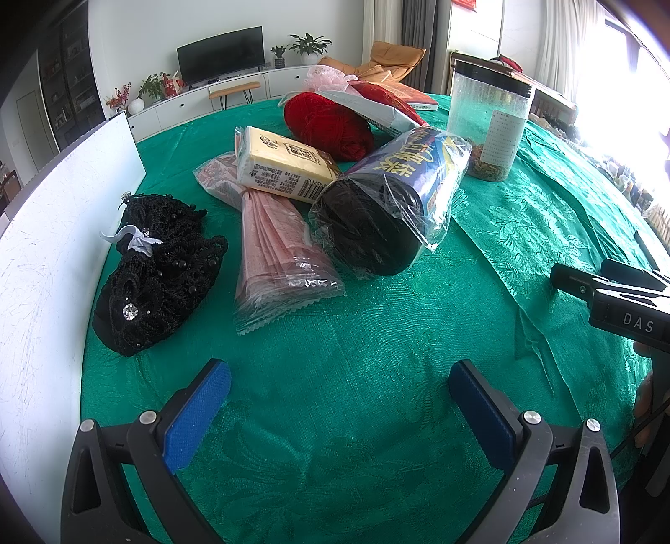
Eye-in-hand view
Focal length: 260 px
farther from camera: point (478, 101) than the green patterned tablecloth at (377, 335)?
Yes
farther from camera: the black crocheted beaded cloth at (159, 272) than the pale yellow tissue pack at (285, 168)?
No
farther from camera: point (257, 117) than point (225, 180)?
Yes
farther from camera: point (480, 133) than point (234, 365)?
Yes
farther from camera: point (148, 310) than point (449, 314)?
No
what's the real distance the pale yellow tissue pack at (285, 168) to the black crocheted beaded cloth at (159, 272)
Somewhere around 3.9 inches.
